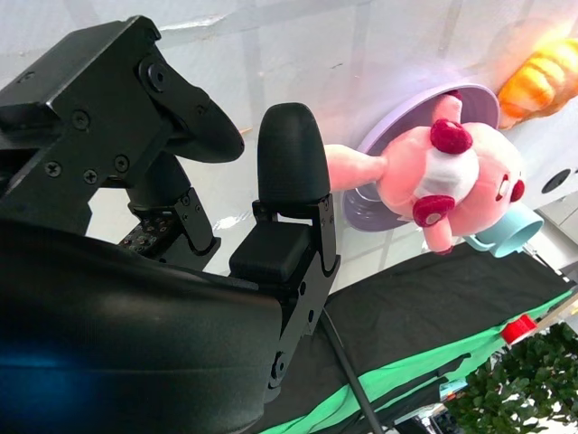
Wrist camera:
Pick the farther one: the plate at (x=397, y=127) or the spot at (x=517, y=378).
Options: the plate at (x=397, y=127) | the spot at (x=517, y=378)
the spot at (x=517, y=378)
Estimate the distance that separates the spot at (x=368, y=162) and the plate at (x=397, y=127).
Options: 56mm | 30mm | 105mm
56mm
Can you tell if the spot at (x=489, y=109) is more than 200mm away from the camera?
Options: No | Yes
Yes
Looking at this photo, would you say the spot at (x=368, y=162) is nearer to the camera than the spot at (x=186, y=25)?
Options: Yes | No
No
Does the gap between the lens and the spot at (x=239, y=210) exceed 550mm?
Options: No | Yes
No
the depth at the spot at (x=462, y=368)?
Options: 2359mm | 1219mm | 4565mm
1219mm
Need depth of the spot at (x=391, y=147) from the camera.
Options: 154mm | 315mm
315mm
